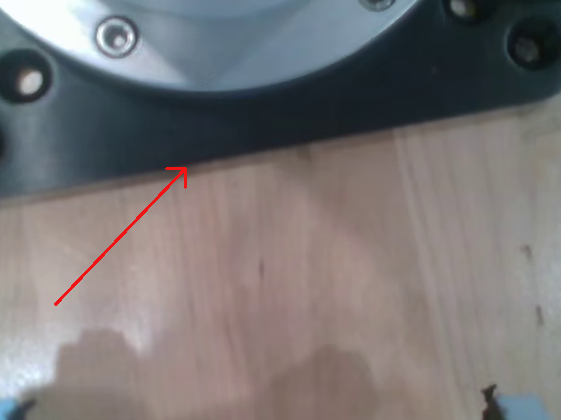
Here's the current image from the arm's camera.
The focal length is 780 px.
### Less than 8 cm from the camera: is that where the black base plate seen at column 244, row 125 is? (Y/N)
N

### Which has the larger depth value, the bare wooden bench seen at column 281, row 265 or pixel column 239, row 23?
bare wooden bench seen at column 281, row 265

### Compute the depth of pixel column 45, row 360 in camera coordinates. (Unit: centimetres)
17.0

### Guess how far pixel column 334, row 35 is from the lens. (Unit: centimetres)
15.2

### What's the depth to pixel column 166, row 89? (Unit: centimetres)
15.4

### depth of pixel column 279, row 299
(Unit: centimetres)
17.3

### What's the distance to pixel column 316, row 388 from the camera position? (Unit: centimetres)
17.3

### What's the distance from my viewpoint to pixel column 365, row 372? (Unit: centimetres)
17.3

